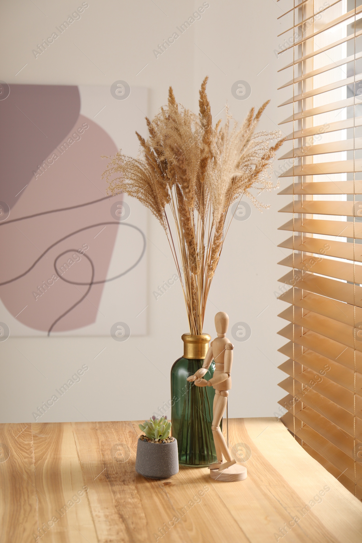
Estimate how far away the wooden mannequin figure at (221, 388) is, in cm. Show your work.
Opposite edges: (217, 313), (234, 480)
Real size ≈ 37.9 cm
Apparent size = √((234 − 217)² + (480 − 313)²) = 168 px
Focal length ≈ 480 px
Distance = focal length × real size ÷ apparent size = 480 × 37.9 ÷ 168 = 108.3 cm
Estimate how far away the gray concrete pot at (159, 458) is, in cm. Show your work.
Opposite edges: (135, 458), (178, 458)
Real size ≈ 9.2 cm
Apparent size = 178 − 135 = 43 px
Distance = focal length × real size ÷ apparent size = 480 × 9.2 ÷ 43 = 102.7 cm
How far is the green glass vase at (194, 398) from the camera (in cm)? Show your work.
Opposite edges: (189, 333), (194, 465)
Real size ≈ 31.6 cm
Apparent size = √((194 − 189)² + (465 − 333)²) = 132 px
Distance = focal length × real size ÷ apparent size = 480 × 31.6 ÷ 132 = 114.9 cm
